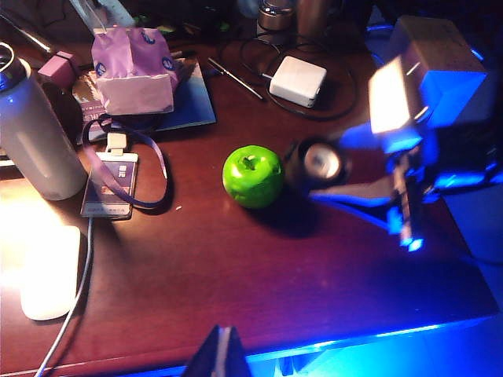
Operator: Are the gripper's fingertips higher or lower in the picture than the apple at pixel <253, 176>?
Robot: The gripper's fingertips are lower in the picture.
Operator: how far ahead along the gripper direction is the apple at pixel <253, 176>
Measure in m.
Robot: 0.33 meters.
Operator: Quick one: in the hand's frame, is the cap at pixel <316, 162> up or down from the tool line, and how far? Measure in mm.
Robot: Move the gripper 68 millimeters down.
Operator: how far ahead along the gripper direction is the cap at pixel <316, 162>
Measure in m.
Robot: 0.26 meters.
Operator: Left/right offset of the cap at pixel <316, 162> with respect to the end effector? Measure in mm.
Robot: Maybe 64 millimeters to the right.
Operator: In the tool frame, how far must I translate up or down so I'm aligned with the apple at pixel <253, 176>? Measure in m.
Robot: Move the gripper 0.12 meters down.
